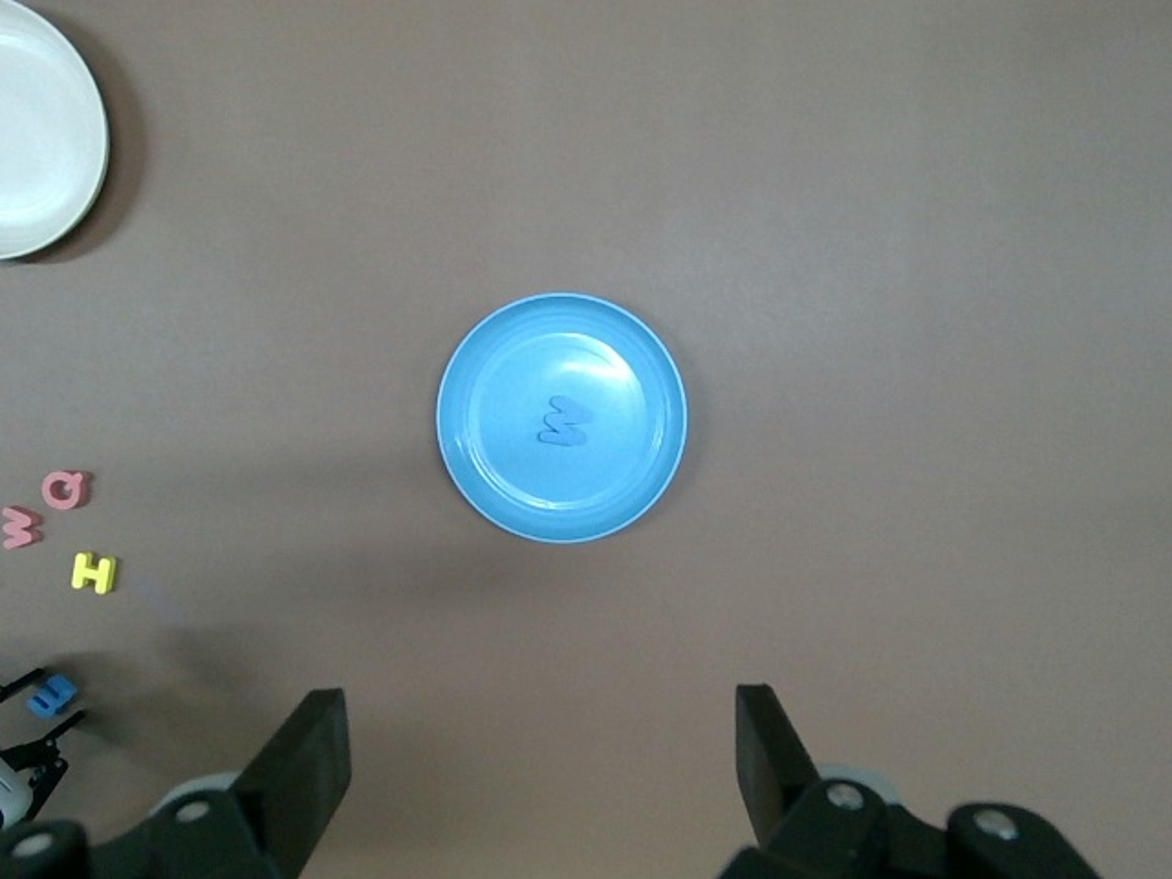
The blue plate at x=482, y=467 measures 19.9 centimeters across.
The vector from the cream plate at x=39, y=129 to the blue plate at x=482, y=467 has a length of 44.2 centimeters.
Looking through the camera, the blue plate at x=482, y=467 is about 57.6 centimeters away.
